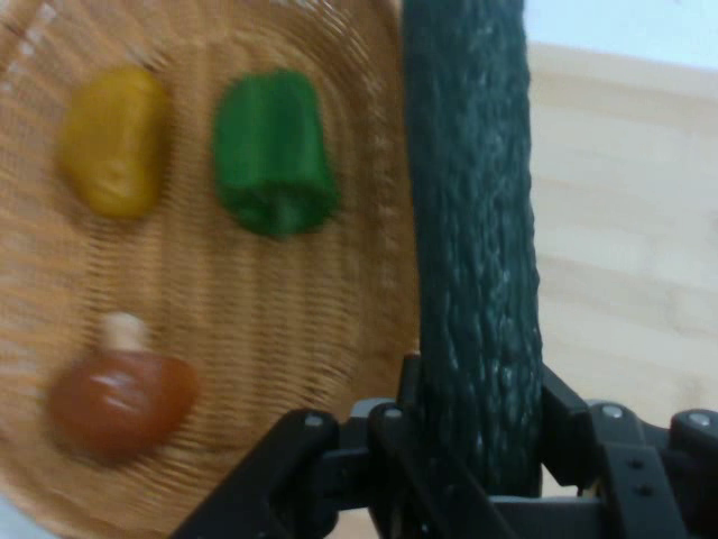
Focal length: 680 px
Question: What's the distance from my viewpoint to the cucumber? In centimeters, please. Round it. Just the number.
Answer: 14

Question: What does the yellow pepper at (x=114, y=138) measure lengthwise? In centimeters, please. Round it. Just the number.
Answer: 9

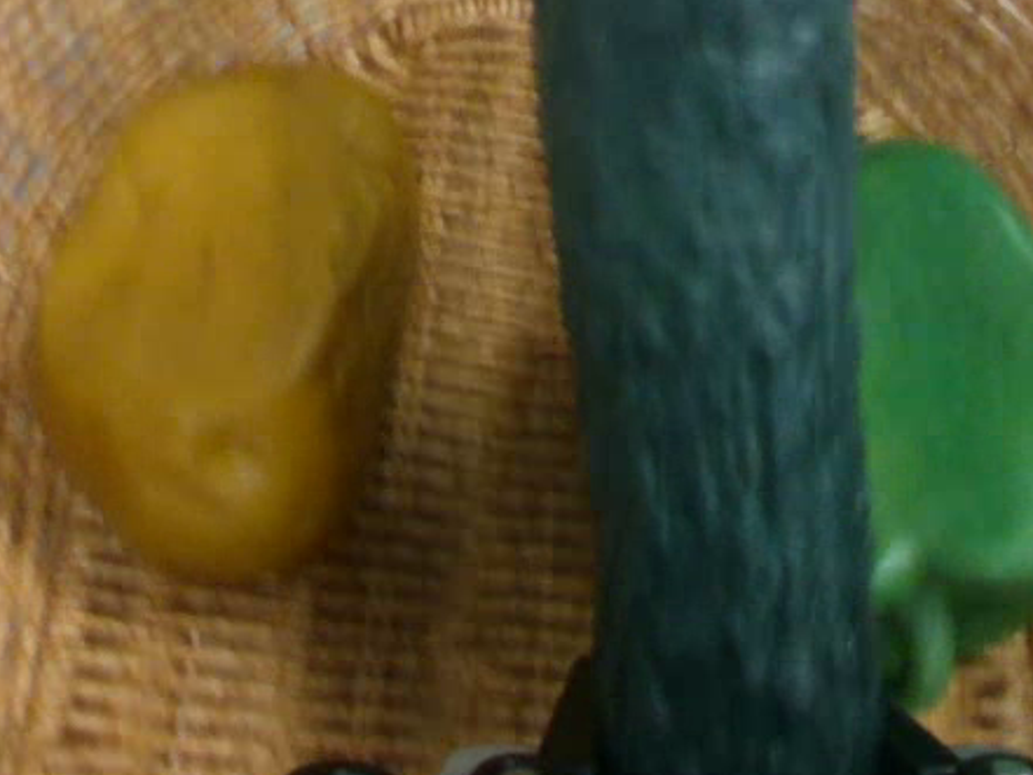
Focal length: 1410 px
Question: What's the distance from my viewpoint to the cucumber? In centimeters, please. Round it. Just the number.
Answer: 14

Question: What does the yellow-brown potato measure lengthwise? In centimeters, please. Round it. Just the number.
Answer: 8

